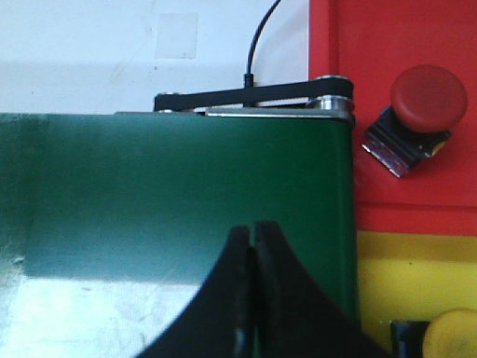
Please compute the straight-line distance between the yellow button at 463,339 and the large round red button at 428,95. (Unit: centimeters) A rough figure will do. Around 11 centimeters
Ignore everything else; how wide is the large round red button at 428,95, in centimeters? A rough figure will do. Around 4 centimeters
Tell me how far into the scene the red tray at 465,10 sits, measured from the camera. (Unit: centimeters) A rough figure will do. Around 35 centimeters
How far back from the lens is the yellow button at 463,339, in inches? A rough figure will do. Around 8 inches
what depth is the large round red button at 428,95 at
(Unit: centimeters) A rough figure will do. Around 23 centimeters
